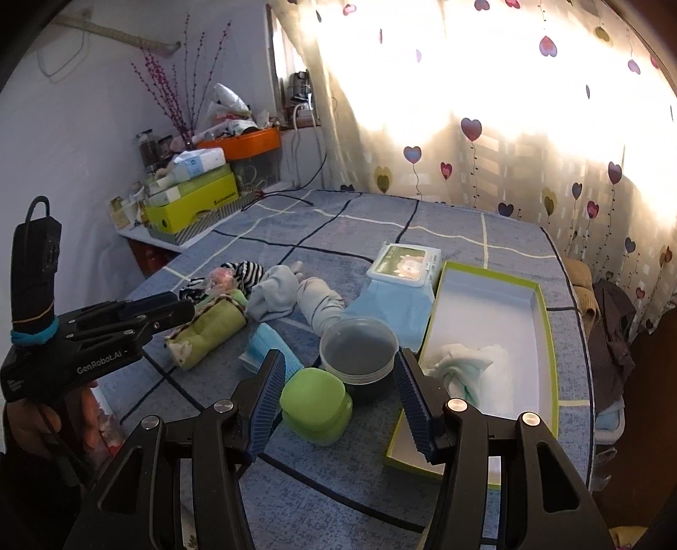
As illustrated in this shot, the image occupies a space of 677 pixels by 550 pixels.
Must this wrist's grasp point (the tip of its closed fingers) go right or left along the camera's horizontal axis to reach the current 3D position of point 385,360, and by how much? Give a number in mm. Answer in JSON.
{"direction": "right", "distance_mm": 38}

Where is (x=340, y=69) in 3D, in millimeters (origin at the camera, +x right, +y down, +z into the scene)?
(8, -588, 520)

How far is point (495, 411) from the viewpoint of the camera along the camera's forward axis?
0.183m

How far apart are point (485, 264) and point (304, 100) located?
75.4 centimetres

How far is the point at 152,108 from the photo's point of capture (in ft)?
2.445

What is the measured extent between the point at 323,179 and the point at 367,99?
11.06 inches

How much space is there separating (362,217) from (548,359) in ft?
1.498

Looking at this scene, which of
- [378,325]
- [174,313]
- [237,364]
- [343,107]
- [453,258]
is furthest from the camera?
[343,107]

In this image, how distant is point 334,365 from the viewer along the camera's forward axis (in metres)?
0.211

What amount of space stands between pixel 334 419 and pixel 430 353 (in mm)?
144

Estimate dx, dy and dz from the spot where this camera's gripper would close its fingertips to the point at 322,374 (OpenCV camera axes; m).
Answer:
(-0.013, 0.034, 0.073)

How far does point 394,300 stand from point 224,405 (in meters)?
0.210

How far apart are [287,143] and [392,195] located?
0.440 m

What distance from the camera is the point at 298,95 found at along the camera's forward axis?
693 mm

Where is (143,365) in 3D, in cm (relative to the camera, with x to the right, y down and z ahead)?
(-27.2, 10.9, 27.8)

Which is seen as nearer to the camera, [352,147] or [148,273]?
[352,147]

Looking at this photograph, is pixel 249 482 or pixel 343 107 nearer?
pixel 249 482

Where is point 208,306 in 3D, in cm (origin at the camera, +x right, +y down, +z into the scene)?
(-16.5, 2.4, 30.2)

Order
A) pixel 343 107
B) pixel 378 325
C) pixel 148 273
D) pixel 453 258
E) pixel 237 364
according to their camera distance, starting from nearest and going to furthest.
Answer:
pixel 378 325
pixel 237 364
pixel 453 258
pixel 343 107
pixel 148 273

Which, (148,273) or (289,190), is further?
(148,273)

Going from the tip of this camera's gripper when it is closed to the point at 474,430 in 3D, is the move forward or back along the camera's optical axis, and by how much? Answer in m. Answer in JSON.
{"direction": "back", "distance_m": 0.069}

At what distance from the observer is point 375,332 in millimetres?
233

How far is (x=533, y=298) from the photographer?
29.8 centimetres

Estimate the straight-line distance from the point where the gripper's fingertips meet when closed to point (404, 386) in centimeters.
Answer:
4.1

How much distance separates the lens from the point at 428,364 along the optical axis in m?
0.236

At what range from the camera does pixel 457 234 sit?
0.473m

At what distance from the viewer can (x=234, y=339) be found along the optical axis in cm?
31.3
